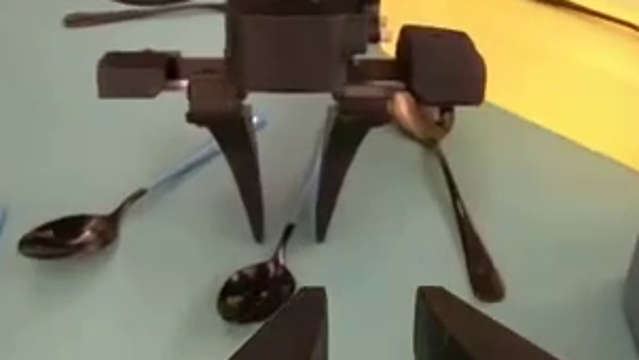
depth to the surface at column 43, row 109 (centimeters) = 44
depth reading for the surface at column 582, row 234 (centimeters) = 38
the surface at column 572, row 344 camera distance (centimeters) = 33
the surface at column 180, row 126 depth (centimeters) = 43
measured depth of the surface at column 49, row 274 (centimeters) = 35
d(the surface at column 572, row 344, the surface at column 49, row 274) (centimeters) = 26
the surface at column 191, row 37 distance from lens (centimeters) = 50
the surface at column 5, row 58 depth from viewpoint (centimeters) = 48
